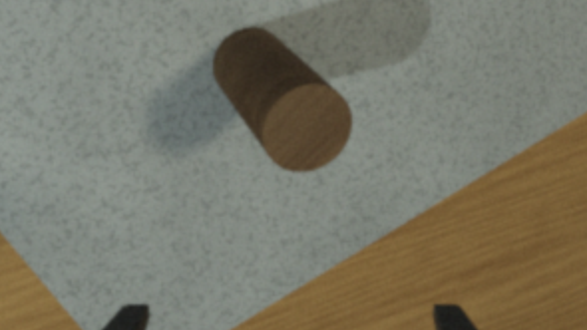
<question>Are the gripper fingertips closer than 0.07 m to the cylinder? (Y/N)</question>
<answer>N</answer>
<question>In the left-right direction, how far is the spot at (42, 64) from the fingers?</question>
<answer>Estimate: 0.116 m to the left.</answer>
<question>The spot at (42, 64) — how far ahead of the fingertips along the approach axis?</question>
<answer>Around 0.164 m forward.</answer>
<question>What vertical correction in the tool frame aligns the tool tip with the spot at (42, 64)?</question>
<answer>I'd say 0.007 m up.</answer>
